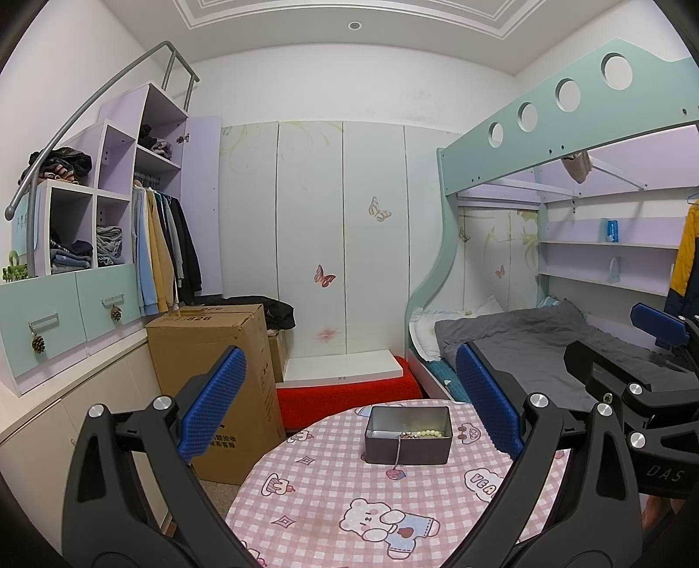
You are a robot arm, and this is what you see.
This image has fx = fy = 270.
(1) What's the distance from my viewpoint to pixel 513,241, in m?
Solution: The estimated depth of pixel 513,241 from the camera is 1.687 m.
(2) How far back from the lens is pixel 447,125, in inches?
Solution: Pixel 447,125 sits 62.8 in from the camera.
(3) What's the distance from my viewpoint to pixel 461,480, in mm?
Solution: From the lens, pixel 461,480 is about 299 mm away.
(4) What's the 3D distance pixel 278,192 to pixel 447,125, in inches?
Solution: Taking depth into account, pixel 278,192 and pixel 447,125 are 48.1 in apart.
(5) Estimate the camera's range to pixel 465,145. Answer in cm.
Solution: From where the picture was taken, pixel 465,145 is about 124.0 cm away.
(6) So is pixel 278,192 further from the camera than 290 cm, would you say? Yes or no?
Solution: no
